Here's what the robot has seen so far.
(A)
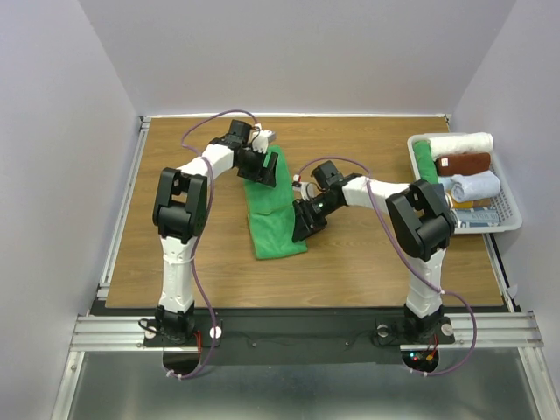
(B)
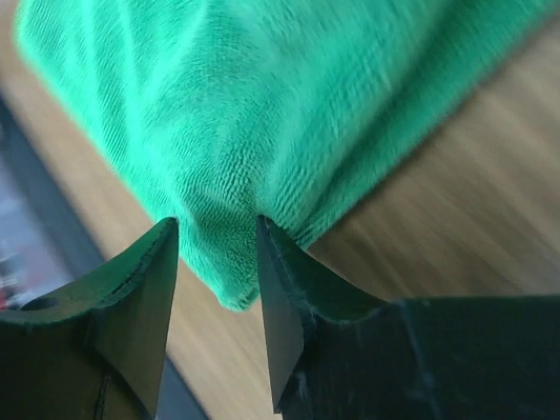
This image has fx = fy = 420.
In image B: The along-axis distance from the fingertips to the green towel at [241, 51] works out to 25 millimetres.
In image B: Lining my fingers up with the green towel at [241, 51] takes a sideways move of 8 millimetres right.
